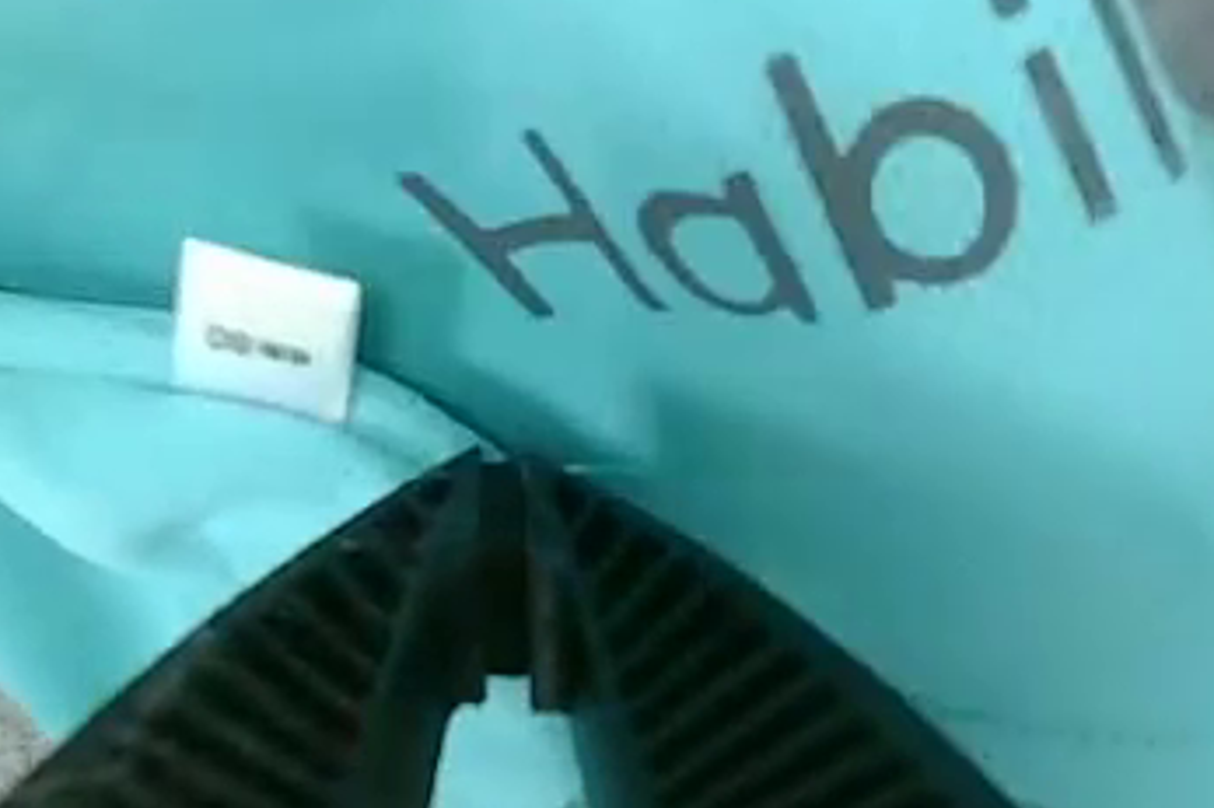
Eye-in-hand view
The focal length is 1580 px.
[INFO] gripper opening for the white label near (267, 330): 1.6 centimeters
